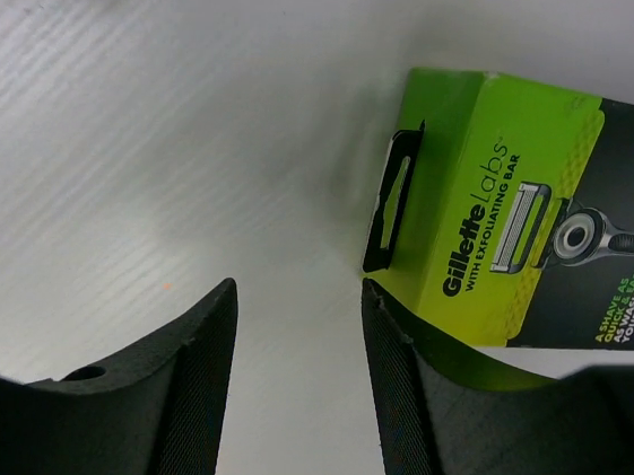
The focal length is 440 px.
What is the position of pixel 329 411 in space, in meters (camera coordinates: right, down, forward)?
(0.006, 0.091, 0.233)

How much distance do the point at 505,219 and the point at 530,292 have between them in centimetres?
3.4

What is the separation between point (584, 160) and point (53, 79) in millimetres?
180

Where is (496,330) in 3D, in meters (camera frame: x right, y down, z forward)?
(0.066, 0.034, 0.166)

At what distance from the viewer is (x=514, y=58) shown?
0.186 m

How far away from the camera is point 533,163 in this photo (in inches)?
5.63

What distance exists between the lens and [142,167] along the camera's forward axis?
162mm

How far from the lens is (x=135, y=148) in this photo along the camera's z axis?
15.9cm

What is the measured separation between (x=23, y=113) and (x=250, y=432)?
175mm

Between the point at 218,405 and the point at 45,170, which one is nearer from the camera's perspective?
the point at 218,405

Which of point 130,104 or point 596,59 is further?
point 596,59

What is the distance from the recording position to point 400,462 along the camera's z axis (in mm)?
93

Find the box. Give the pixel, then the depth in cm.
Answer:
(496, 207), 14.6 cm

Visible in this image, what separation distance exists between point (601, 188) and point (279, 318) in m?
0.137

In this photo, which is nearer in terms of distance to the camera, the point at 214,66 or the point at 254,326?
the point at 214,66

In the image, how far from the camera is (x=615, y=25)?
7.57 inches

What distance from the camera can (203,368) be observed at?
3.90 inches

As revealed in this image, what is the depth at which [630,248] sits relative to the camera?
0.168 meters
